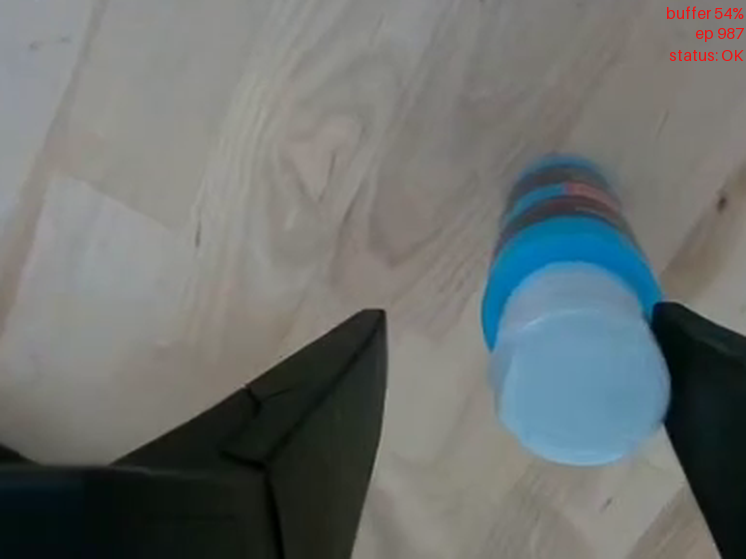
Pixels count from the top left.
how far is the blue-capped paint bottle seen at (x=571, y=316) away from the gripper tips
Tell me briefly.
Around 1.4 centimeters to the blue-capped paint bottle seen at (x=571, y=316).
